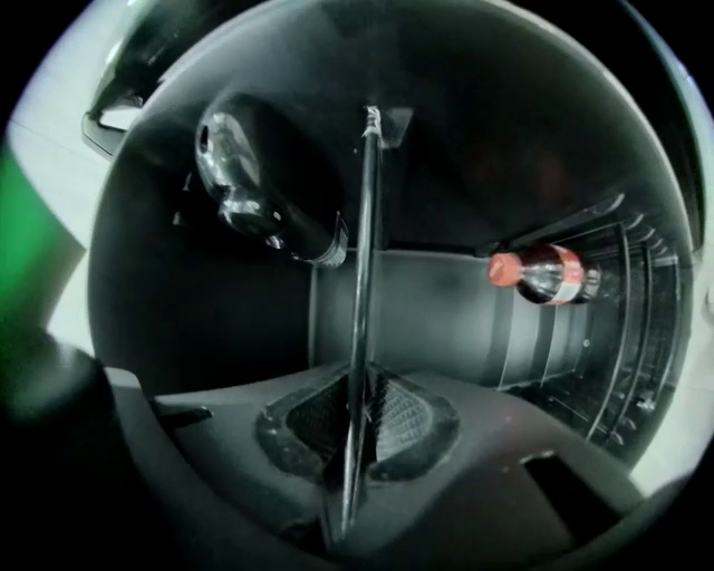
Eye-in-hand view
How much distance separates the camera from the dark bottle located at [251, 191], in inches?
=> It's roughly 2.9 in from the lens.
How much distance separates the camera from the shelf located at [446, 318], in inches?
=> It's roughly 11.4 in from the lens.
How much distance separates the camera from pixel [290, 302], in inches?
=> It's roughly 9.7 in from the lens.
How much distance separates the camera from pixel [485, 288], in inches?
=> It's roughly 11.2 in from the lens.
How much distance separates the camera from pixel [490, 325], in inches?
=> It's roughly 11.0 in from the lens.
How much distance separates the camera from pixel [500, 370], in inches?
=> It's roughly 10.7 in from the lens.
